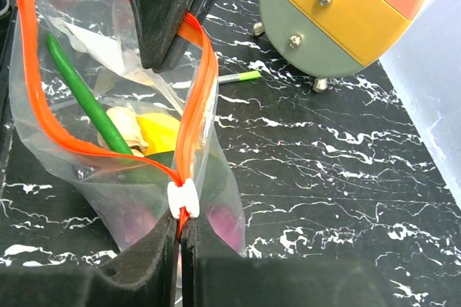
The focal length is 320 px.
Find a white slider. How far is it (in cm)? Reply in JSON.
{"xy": [182, 199], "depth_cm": 13.3}
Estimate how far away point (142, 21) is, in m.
0.155
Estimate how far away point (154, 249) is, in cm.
9.0
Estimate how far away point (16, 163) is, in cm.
32.3
